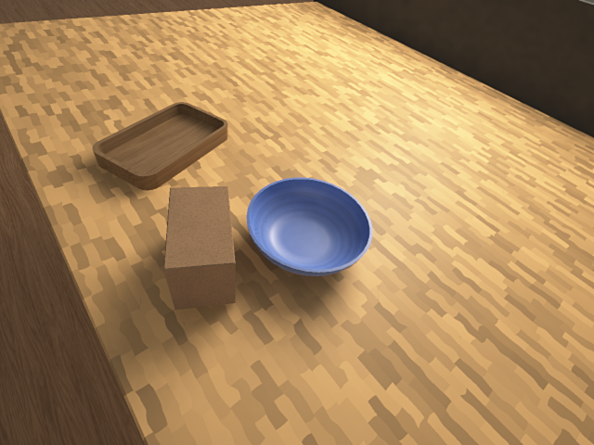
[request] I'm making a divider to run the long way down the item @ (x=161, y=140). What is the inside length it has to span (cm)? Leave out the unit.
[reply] 14.7
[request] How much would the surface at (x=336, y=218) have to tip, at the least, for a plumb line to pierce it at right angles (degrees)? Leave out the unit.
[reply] 35
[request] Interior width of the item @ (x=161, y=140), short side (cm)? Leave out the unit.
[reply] 8.3
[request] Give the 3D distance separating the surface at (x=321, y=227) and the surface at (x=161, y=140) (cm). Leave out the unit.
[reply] 24.9
